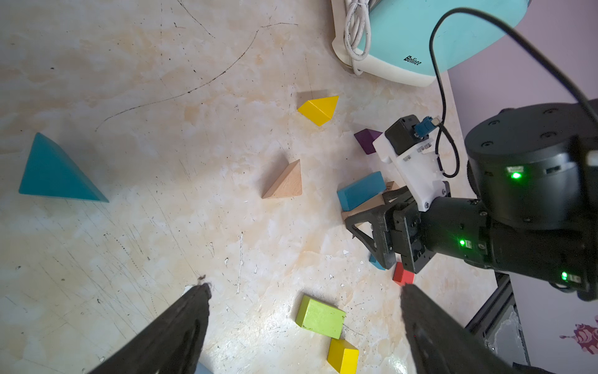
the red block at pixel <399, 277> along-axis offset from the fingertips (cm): 17.3
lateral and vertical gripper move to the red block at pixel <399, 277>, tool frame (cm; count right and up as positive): (16.1, -19.8)
